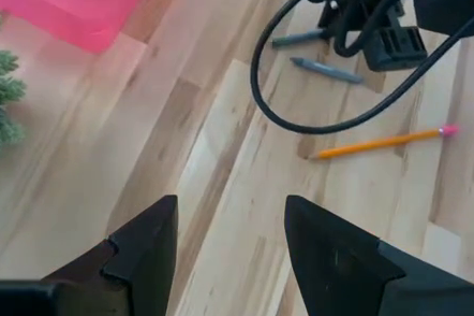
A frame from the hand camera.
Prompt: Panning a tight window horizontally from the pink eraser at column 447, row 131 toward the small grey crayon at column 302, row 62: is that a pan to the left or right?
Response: Left.

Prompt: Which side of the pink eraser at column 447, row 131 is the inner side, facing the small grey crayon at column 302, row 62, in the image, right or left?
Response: Left.

